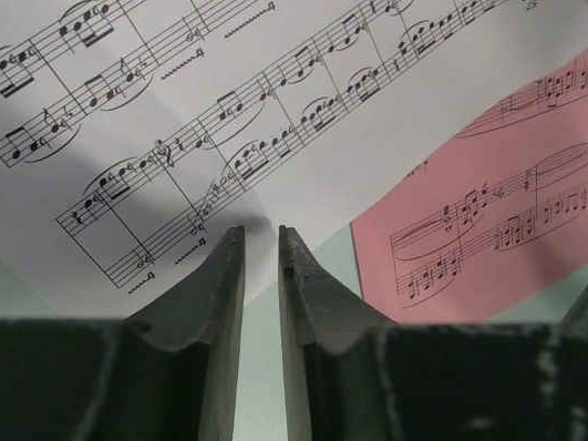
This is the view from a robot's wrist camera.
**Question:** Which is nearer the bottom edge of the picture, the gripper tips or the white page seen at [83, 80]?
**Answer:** the gripper tips

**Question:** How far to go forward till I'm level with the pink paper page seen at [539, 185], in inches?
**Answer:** 2 inches

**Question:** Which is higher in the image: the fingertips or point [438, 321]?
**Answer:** the fingertips

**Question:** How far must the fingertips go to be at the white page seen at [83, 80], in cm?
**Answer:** 7 centimeters

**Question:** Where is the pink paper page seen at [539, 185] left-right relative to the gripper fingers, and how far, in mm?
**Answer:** 122 millimeters to the right

